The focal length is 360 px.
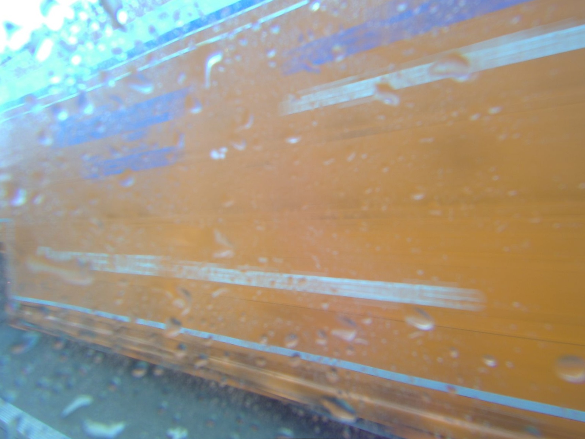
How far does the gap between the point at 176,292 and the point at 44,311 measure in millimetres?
2476

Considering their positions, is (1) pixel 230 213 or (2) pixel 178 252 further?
(2) pixel 178 252

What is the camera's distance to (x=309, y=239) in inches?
101

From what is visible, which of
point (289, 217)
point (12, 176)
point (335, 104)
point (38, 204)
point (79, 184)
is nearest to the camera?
point (335, 104)

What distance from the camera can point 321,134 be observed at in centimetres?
256

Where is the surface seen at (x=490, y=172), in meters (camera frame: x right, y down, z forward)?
(1.09, -0.25, 1.94)

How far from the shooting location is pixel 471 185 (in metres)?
1.99

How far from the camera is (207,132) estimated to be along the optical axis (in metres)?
3.25

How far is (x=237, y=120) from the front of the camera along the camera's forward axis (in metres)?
3.01

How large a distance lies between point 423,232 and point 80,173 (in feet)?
13.1

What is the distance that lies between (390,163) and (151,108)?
2.56m

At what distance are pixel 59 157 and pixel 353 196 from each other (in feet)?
13.2

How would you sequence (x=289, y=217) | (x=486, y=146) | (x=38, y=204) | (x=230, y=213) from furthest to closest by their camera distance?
(x=38, y=204)
(x=230, y=213)
(x=289, y=217)
(x=486, y=146)

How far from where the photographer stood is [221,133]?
3.12 meters

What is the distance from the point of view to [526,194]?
1850 millimetres

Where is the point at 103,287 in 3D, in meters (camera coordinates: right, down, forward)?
(-2.11, 0.73, 4.09)

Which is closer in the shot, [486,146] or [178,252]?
[486,146]

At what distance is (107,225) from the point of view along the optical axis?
13.3 feet

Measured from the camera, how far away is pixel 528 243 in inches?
71.6

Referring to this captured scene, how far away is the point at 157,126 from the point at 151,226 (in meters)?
0.95

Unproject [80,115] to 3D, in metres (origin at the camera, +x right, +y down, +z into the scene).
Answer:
(-2.51, -1.18, 4.37)

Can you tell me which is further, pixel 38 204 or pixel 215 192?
pixel 38 204

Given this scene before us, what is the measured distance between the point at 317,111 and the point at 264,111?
50cm
